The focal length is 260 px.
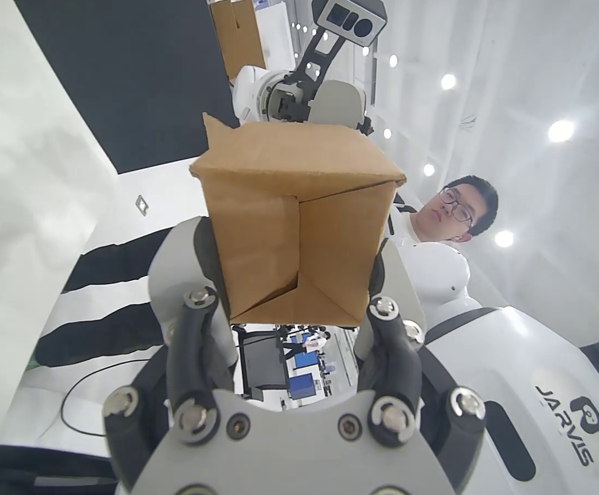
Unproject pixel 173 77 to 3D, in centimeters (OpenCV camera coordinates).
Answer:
(-40.8, -54.9, 81.1)

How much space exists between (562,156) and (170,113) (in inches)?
167.42

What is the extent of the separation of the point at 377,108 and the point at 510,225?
3.970 meters

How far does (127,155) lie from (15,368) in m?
0.923

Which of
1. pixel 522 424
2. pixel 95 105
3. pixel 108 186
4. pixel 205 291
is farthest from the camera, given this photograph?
pixel 95 105

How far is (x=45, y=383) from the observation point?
2.834ft

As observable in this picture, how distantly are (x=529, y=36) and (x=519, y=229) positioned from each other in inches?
100.56

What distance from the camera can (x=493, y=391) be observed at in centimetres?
25.8

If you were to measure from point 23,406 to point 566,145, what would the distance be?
15.528 ft

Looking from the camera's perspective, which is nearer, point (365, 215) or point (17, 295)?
point (365, 215)

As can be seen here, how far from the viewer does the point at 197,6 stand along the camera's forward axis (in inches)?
27.52

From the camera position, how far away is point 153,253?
2.923 feet

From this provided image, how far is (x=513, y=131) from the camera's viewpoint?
3.471 metres

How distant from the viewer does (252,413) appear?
0.197ft

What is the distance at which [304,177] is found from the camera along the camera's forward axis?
0.097 m

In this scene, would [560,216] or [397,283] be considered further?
[560,216]

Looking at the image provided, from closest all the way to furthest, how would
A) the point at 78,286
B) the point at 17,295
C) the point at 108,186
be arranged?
the point at 17,295 → the point at 108,186 → the point at 78,286

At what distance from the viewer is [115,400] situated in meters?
0.070

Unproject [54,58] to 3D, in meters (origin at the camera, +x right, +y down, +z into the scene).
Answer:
(-0.729, -0.559, 0.695)

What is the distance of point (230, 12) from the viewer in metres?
0.758

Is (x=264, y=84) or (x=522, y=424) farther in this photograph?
(x=264, y=84)

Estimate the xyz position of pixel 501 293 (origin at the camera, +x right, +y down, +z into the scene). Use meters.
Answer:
(3.543, 0.801, 4.508)

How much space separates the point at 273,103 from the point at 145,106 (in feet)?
2.632
